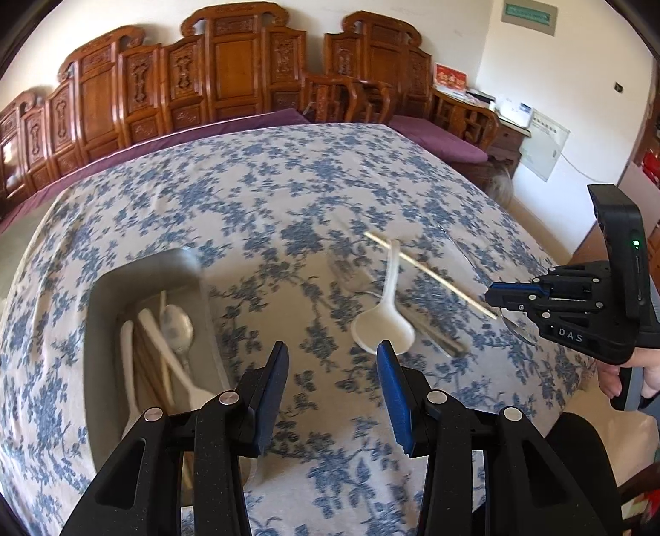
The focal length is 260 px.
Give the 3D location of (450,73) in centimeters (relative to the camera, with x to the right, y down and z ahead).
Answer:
(78.2, -130.3, 124.6)

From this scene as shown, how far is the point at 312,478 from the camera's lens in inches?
5.71

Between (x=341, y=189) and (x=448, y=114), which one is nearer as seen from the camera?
(x=341, y=189)

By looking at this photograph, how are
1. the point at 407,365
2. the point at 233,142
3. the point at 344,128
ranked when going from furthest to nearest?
the point at 344,128, the point at 233,142, the point at 407,365

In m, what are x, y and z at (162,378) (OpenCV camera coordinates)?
(-0.146, 0.093, 0.179)

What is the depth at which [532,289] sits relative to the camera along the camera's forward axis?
0.18 meters

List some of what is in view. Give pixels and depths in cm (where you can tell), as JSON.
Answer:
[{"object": "grey metal tray", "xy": [100, 300]}, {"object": "blue floral cloth", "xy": [257, 197], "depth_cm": 36.6}, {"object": "metal spoon", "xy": [177, 329], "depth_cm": 20.4}]

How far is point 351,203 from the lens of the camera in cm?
38.0

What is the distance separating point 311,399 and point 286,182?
0.33m

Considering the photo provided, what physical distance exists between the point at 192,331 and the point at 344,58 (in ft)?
4.79

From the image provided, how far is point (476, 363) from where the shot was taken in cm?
22.0

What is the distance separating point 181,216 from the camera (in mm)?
325

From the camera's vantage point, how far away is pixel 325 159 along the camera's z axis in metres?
0.48

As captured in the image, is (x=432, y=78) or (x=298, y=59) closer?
(x=298, y=59)

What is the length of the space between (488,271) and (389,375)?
297 mm

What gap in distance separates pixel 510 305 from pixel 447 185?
1.178 feet

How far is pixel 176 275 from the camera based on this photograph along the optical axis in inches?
9.09

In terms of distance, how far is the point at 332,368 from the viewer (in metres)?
0.21
